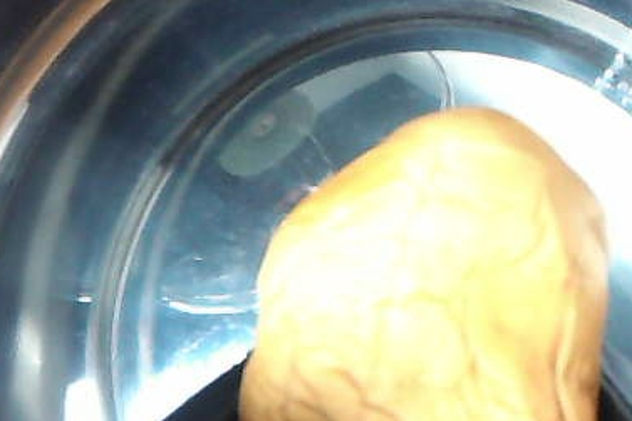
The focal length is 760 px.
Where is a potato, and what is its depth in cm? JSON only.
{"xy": [424, 353], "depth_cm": 8.5}
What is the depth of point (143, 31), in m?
0.151
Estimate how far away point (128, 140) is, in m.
0.159
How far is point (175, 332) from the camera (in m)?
0.161
